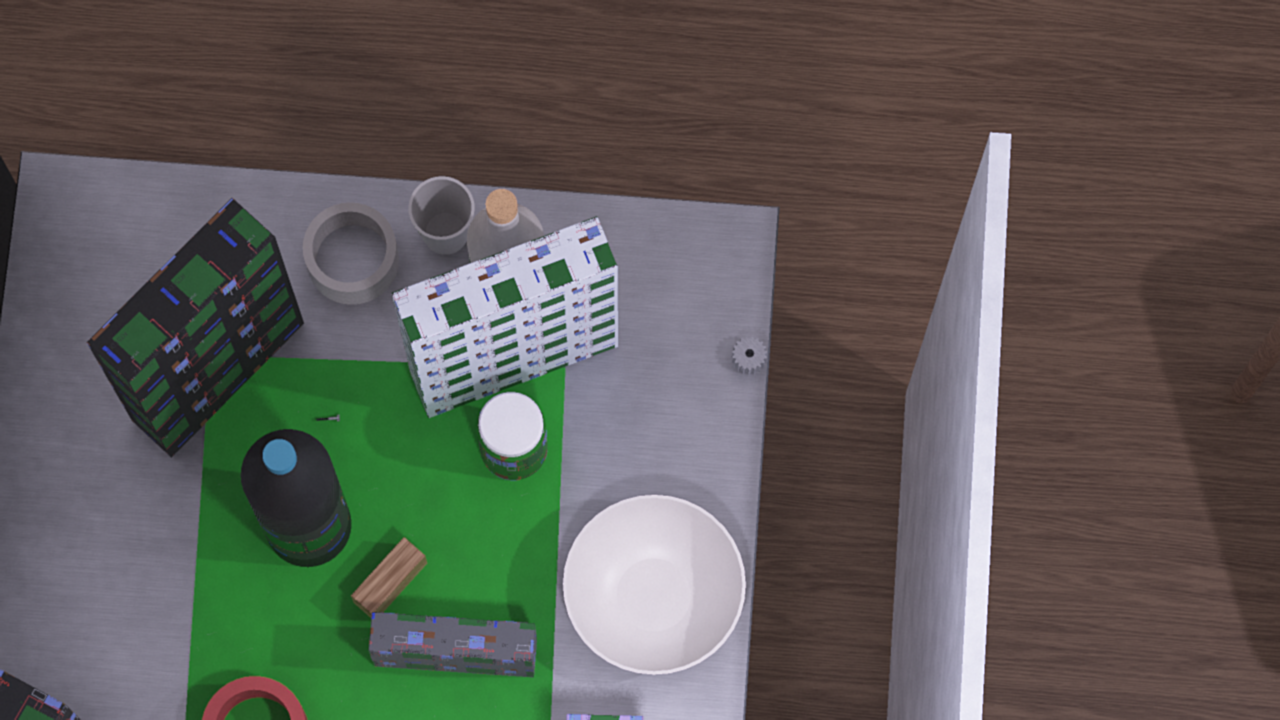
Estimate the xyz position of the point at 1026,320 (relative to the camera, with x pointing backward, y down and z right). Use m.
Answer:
(-4.376, -0.050, 0.490)

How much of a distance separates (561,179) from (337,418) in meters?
0.961

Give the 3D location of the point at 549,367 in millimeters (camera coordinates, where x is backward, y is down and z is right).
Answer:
(-3529, 8, -92)

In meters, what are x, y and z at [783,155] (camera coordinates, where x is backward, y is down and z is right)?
(-4.430, -0.262, 0.184)

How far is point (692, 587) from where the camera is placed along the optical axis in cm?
349.0

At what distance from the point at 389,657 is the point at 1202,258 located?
4.732 ft

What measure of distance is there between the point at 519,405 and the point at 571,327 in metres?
0.094

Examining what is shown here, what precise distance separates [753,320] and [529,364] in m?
0.246

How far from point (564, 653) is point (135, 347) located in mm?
557

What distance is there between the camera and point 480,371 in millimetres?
3441

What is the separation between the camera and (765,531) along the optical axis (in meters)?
4.305

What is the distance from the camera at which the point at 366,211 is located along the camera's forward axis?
3.544 metres

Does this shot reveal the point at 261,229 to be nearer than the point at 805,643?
Yes

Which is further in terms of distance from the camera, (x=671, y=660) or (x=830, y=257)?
(x=830, y=257)

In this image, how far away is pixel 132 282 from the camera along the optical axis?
3573 mm

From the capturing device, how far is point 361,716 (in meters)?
3.458

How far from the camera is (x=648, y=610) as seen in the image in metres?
3.484

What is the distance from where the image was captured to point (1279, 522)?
169.72 inches

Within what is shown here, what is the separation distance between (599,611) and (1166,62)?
4.532ft

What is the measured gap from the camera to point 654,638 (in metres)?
3.475
